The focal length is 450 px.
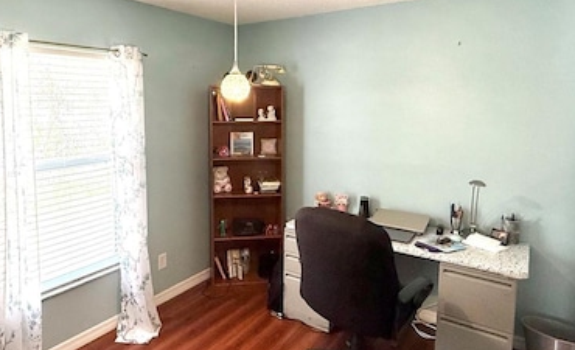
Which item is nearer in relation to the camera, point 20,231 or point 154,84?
point 20,231

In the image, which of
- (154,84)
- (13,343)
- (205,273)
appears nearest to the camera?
(13,343)

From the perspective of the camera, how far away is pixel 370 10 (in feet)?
11.2

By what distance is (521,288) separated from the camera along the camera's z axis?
3004 mm

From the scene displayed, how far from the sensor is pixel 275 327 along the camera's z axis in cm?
316

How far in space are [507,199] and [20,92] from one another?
293 centimetres

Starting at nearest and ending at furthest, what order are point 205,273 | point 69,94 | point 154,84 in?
point 69,94, point 154,84, point 205,273

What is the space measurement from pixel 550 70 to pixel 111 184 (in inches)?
112

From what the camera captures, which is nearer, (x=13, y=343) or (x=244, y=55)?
(x=13, y=343)

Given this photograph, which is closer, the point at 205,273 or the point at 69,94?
the point at 69,94

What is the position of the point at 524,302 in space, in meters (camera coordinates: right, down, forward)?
(1.51, 0.83, 3.00)

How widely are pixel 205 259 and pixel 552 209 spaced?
2611 mm

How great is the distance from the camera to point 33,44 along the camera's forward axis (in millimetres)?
2422

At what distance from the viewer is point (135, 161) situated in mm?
2914

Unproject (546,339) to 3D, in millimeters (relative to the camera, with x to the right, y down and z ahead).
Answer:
(1445, 934, 2628)

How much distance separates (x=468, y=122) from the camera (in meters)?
3.11

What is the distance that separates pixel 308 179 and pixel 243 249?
85cm

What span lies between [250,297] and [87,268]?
1.34 m

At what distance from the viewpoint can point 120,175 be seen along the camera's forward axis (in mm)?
2893

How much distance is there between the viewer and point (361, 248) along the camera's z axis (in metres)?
2.11

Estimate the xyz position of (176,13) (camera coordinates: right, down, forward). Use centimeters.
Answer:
(-85, -121, 343)

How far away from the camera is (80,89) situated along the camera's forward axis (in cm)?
277

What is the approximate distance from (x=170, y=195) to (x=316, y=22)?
177cm
